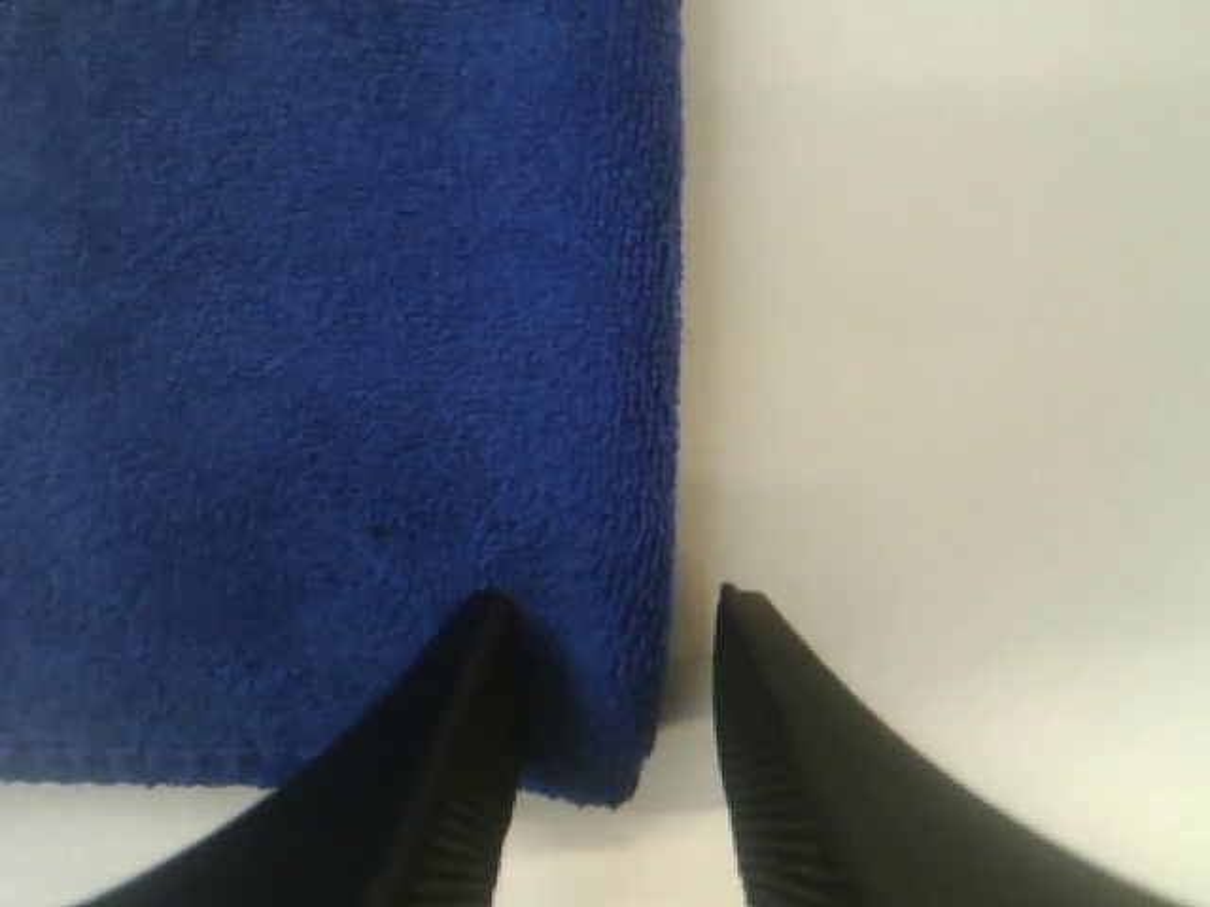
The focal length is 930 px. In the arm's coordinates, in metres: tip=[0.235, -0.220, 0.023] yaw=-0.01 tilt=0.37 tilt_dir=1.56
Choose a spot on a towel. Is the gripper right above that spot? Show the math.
Towel: pixel (343, 256)
Spot straight below the gripper: (615, 659)
Gap right in the image ≈ -0.037 m
Gap up in the image ≈ 0.053 m
Image right, in the arm's axes = (cos(yaw), sin(yaw)) = (cos(-0.01), sin(-0.01)) = (1.000, -0.010)
Image up, in the arm's axes = (-sin(yaw), cos(yaw)) = (0.010, 1.000)
Move = gap right · image right + gap up · image up = -0.037 · (1.000, -0.010) + 0.053 · (0.010, 1.000) = (-0.036, 0.053) m
Target = tip + move = (0.235, -0.220) + (-0.036, 0.053) = (0.199, -0.167) m
Length of the move = √((-0.036)² + 0.053²) = 0.064 m
Lined up (within 0.02 m)? 0.064 ≥ 0.02, so no
